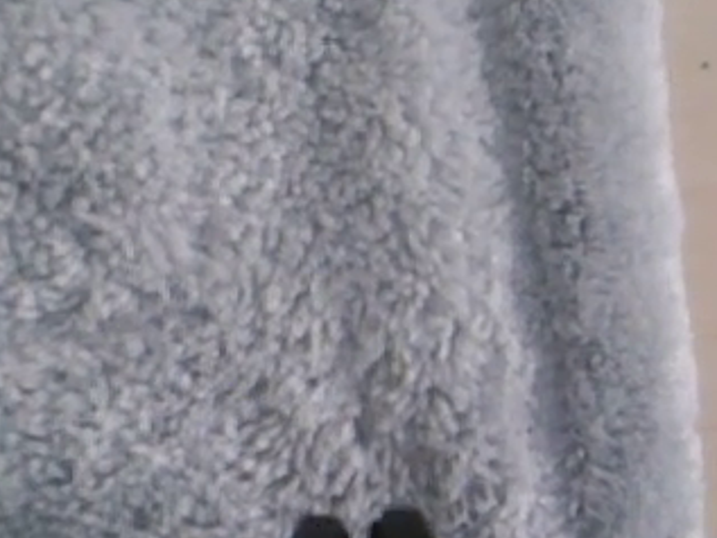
- What is the distance between the camera and the towel at (x=59, y=211), in meters? No need to be exact.
- About 0.16 m.
- Please give distance of the towel at (x=59, y=211) from point (x=478, y=374). Answer in meters. No need to be exact.
- 0.06 m or so.
- Depth estimate for point (x=510, y=186), please. Answer in meters. No need to be exact.
- I'd say 0.15 m.
- What's the range from the camera to point (x=403, y=236), in meters? No need to be exact.
- 0.16 m from the camera.
- Depth estimate for point (x=297, y=421), please. Answer in meters. No need to be exact.
- It's roughly 0.16 m from the lens.
- Is the gap between the camera and point (x=453, y=261) smaller than 0.2 m?
- Yes
- depth of point (x=229, y=249)
Answer in meters. No need to be exact.
- Looks like 0.16 m.
